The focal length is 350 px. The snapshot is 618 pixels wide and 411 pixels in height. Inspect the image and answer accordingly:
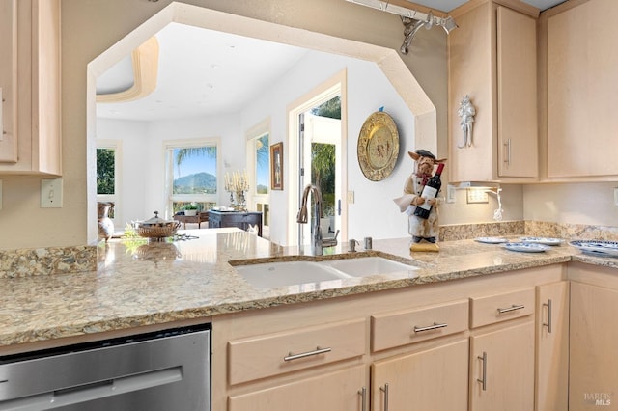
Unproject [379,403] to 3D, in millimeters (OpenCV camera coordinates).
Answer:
(239, 669, 1165)

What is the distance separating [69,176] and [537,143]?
2.42 m

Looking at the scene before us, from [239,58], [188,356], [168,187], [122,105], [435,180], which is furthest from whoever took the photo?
[168,187]

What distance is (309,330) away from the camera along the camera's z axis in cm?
106

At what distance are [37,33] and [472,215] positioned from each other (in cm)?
229

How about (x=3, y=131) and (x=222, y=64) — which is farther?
(x=222, y=64)

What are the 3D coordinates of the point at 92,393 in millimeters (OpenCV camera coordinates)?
(-521, 451, 830)

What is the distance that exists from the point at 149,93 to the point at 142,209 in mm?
3052

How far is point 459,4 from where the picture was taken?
6.52ft

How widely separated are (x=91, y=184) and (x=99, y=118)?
6322mm

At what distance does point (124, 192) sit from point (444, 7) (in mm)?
6648

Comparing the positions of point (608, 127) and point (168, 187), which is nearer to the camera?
point (608, 127)

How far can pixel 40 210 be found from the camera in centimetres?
128

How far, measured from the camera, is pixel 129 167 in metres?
6.89

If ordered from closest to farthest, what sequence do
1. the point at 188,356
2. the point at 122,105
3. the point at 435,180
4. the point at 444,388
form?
the point at 188,356 → the point at 444,388 → the point at 435,180 → the point at 122,105

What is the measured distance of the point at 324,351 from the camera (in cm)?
107

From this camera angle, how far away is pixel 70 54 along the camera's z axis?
1.29 m

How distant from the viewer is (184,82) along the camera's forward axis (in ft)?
15.1

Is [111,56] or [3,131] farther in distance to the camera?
[111,56]

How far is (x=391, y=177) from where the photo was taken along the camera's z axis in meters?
2.46

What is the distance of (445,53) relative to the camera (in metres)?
2.12

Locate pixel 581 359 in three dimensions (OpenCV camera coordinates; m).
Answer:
(1.26, 0.71, 1.60)

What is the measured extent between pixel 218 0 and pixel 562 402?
7.97 ft
